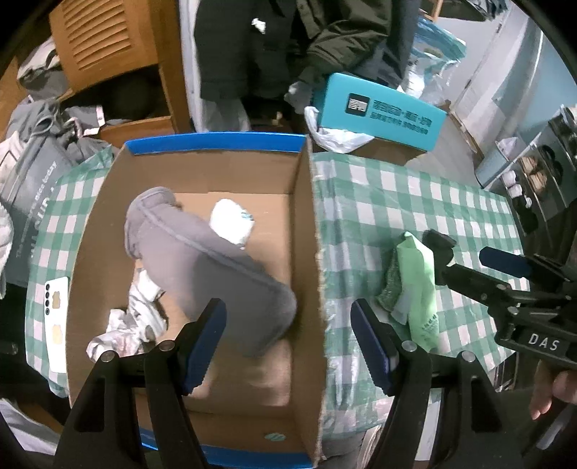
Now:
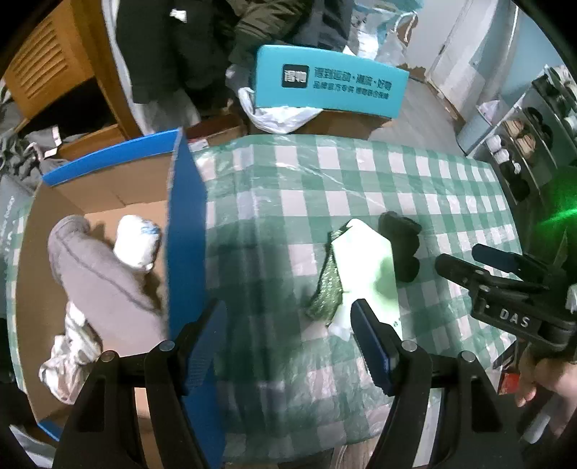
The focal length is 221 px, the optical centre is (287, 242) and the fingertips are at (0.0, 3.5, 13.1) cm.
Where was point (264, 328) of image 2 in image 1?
[347, 310]
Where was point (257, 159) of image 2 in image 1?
[338, 173]
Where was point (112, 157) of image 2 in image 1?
[221, 142]
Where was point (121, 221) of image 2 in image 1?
[217, 203]
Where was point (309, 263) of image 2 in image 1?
[377, 261]
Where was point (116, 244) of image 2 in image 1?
[211, 224]
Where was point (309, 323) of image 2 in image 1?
[379, 308]
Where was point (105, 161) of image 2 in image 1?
[212, 143]
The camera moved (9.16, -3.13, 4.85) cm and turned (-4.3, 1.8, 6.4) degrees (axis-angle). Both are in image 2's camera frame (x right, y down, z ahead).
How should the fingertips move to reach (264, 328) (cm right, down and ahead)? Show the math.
Same point in image 1: (347, 310)
Lens distortion: small
With the camera's turn undone = (347, 310) rotated by (4.3, -1.8, -6.4) degrees = (345, 285)
Shift in x = 345 − 264 = 81 px
Pixels from centre = 345 − 287 = 58 px
Depth = (focal length × move right − pixels from centre × move ahead) / shift = (221 × 9.16 − 58 × 4.85) / 81 = (2024.36 − 281.3) / 81 = 1743.06 / 81 = 21.5 cm
Right of the camera ≈ -2.3 cm
Down from the camera ≈ 8.8 cm
Offset = (right, down, depth) − fingertips = (-2.3, 8.8, 21.5) − (0.0, 3.5, 13.1) = (-2.3, 5.3, 8.4) cm
If I closed now, would that point be between the fingertips? no
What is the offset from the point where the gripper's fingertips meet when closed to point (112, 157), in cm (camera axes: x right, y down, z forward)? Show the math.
Same point in image 1: (221, 142)
Lens distortion: too large to triangulate
Estimated depth ≈ 15.7 cm
Right of the camera ≈ -17.5 cm
Down from the camera ≈ -8.5 cm
Offset = (right, down, depth) − fingertips = (-17.5, -8.5, 15.7) − (0.0, 3.5, 13.1) = (-17.5, -12.0, 2.6) cm
If I closed now, would that point be between the fingertips? no
